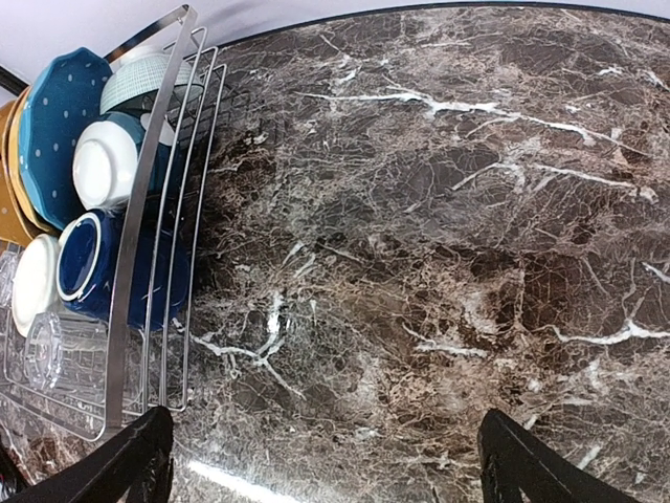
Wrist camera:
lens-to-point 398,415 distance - 22 cm.
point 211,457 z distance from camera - 26 cm.
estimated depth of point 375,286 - 25 cm.
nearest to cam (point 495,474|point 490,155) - Point 495,474.
